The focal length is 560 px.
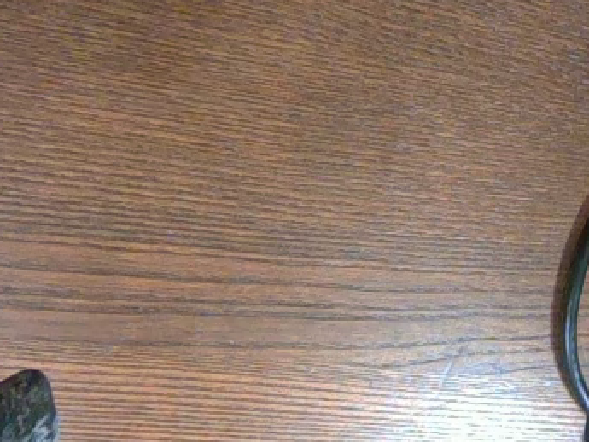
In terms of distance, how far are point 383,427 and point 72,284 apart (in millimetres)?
111

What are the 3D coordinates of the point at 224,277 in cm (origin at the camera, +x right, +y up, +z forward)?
(-2.1, -1.7, 17.3)

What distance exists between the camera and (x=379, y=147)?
174 mm

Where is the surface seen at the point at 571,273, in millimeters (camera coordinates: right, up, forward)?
(99, -19, 192)

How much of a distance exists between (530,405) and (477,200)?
0.263ft

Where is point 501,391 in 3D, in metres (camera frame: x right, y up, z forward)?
(0.074, -0.061, 0.195)

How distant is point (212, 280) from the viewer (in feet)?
0.565

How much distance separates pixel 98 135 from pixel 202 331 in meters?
0.066

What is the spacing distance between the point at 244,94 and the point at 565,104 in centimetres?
10.8

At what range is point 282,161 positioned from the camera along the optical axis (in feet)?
0.557

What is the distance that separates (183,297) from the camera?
17.2 cm

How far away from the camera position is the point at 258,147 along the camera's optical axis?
16.8 centimetres

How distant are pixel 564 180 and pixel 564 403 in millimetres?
84

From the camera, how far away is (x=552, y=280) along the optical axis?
7.53 inches

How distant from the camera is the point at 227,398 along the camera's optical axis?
17.9cm

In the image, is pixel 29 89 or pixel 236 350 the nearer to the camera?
pixel 29 89

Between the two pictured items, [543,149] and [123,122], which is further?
[543,149]

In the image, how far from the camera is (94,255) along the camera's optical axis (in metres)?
0.166

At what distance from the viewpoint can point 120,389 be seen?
0.173 metres

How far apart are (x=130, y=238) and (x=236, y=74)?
0.188 ft
